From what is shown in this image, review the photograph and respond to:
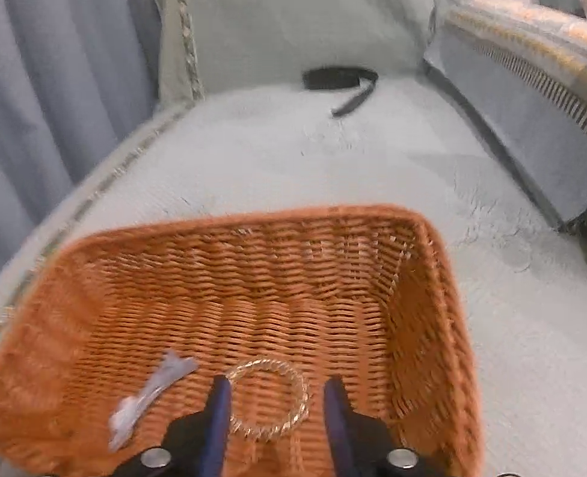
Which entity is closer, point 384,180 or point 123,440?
point 123,440

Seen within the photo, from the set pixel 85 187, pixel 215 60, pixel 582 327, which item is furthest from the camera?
pixel 215 60

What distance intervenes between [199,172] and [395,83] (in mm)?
556

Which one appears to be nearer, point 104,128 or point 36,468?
point 36,468

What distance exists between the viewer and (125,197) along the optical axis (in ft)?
1.602

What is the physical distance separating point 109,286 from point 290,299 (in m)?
0.159

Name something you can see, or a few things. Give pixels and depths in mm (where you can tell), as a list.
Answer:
- pale blue-green sofa seat [552,366]: 205 mm
- twisted silver-gold bangle [269,399]
- wicker basket [438,329]: 165 mm

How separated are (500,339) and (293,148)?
1.237ft

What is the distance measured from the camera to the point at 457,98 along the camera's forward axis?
2.240 feet

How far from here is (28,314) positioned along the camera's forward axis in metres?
0.219

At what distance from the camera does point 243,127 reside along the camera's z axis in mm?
640

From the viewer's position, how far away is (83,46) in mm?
689

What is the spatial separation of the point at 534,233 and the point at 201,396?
1.146ft

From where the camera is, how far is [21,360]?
0.199m

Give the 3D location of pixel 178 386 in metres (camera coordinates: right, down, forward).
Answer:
(-0.071, 0.090, 0.208)

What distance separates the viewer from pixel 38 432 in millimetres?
177

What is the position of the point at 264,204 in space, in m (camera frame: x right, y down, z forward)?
(-0.031, -0.037, 0.399)

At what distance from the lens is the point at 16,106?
1.754 feet
